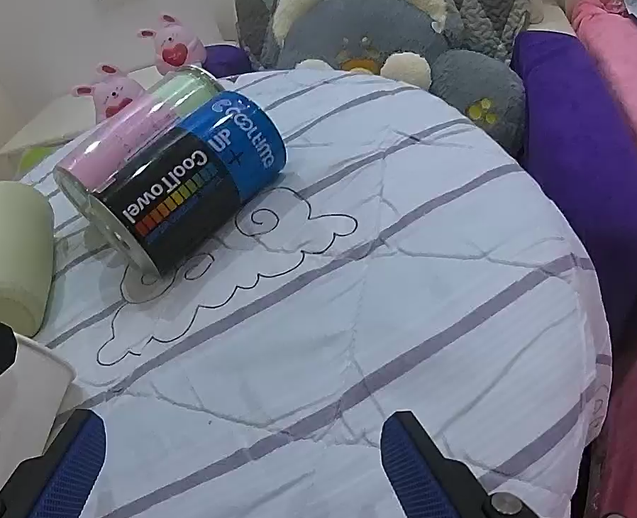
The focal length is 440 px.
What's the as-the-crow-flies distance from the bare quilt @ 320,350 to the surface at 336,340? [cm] 0.8
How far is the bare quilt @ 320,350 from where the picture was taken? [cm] 18.6
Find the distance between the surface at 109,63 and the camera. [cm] 139.9
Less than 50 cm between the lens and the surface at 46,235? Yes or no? Yes.
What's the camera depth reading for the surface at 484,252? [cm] 20.3
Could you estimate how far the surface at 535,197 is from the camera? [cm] 22.9
